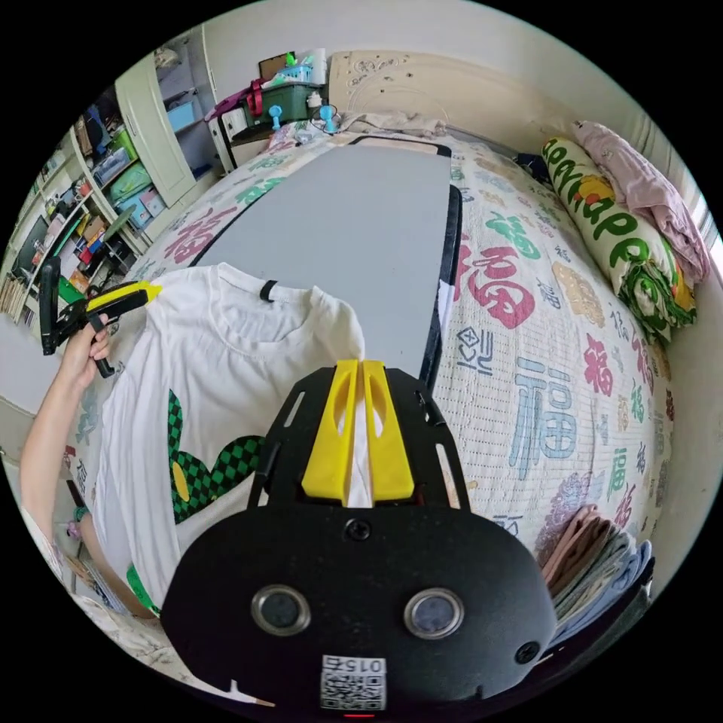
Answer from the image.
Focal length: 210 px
Question: Say the depth of point <312, 186>.
Answer: 0.469 m.

Question: From where the camera sits, does point <524, 507> lie nearer than point <354, 220>? Reply YES or NO.
Answer: YES.

Question: Let me know how far beyond point <196, 460> point <177, 340> sits along the viewing direction.
Answer: 0.066 m.

Question: Determine the distance from point <524, 507> to point <196, 460>.
Answer: 0.487 m.

Question: If I drew a straight line from point <365, 305> to point <312, 186>, how long would it be?
Answer: 0.470 m.

Question: How far away does point <251, 367> sit from the point where this was shot?
Answer: 0.280 m.

Question: Camera distance of point <365, 305>?
Answer: 0.313 m.

